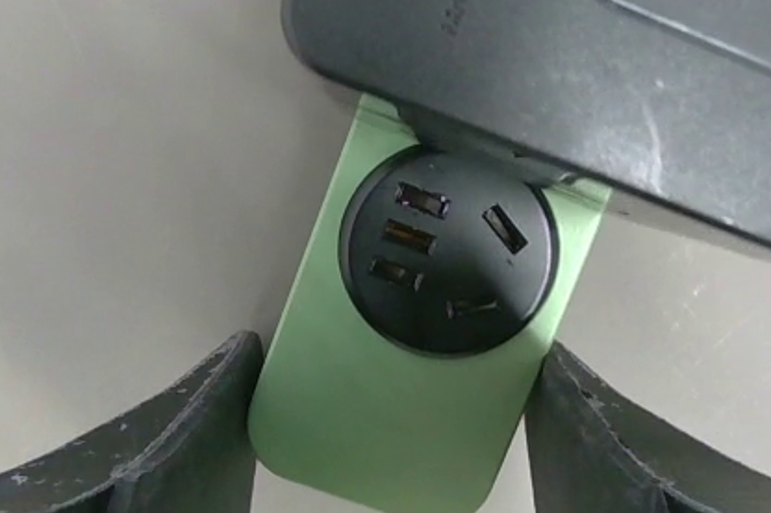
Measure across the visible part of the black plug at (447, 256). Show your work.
Physical span ≈ 3.6 cm
Endpoints: (343, 221), (548, 290)
Apparent span = √((548 − 343)² + (290 − 221)²) = 216 px
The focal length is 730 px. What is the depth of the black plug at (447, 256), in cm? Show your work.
Depth = focal length × physical span / apparent span = 730 × 3.6 / 216 = 12.2 cm
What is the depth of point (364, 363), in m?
0.125
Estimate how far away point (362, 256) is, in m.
0.121
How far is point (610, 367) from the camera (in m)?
0.158
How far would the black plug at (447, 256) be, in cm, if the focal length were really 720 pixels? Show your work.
Depth = focal length × physical span / apparent span = 720 × 3.6 / 216 = 12.0 cm
